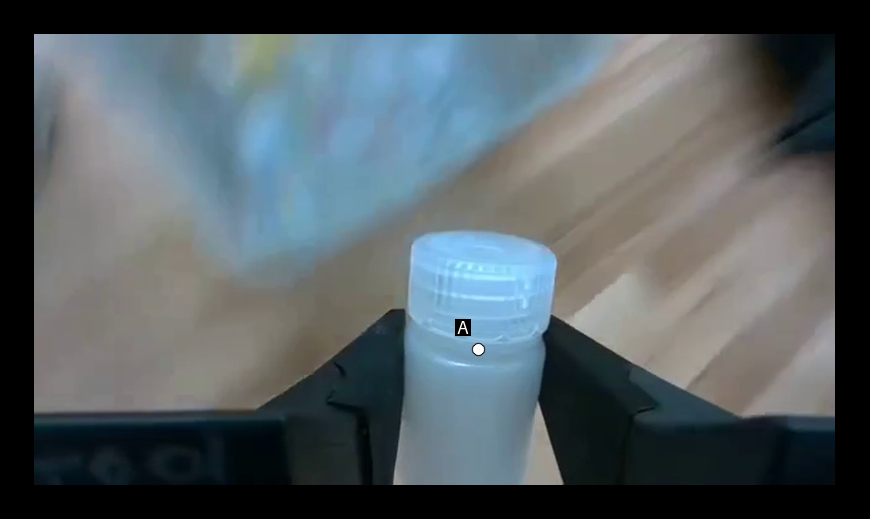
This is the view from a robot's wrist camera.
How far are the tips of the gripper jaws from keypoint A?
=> around 27 millimetres
